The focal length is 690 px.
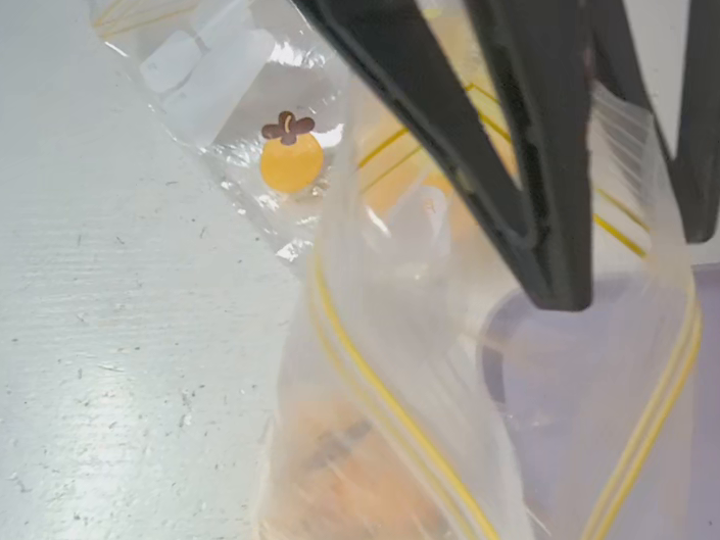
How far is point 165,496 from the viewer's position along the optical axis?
26.9 cm

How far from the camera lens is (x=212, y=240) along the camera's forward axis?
0.322 meters

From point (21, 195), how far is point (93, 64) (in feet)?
0.247

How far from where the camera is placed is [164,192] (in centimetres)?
33.7

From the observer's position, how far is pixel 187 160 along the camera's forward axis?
1.127 feet

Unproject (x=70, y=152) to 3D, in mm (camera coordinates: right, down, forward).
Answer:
(-126, -49, 349)

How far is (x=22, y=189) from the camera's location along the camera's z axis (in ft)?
1.119

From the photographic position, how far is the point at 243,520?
0.263 meters

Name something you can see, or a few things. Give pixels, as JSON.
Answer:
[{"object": "clear resealable bag", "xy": [437, 409]}]

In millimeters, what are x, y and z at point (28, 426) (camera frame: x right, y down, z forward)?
(-120, 56, 287)

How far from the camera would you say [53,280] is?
1.042ft

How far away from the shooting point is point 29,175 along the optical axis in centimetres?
34.5
